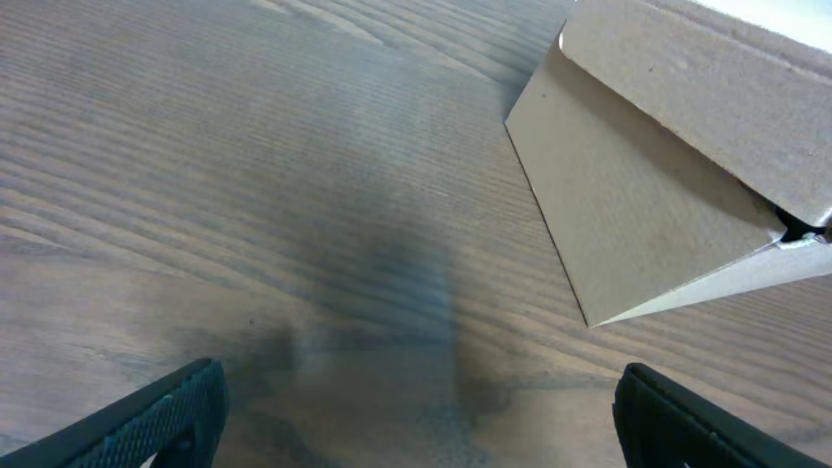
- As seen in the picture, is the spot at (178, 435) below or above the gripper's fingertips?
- below
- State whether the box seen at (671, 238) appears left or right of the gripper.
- right
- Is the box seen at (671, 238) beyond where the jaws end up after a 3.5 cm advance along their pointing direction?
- yes
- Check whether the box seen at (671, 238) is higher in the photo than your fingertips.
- yes
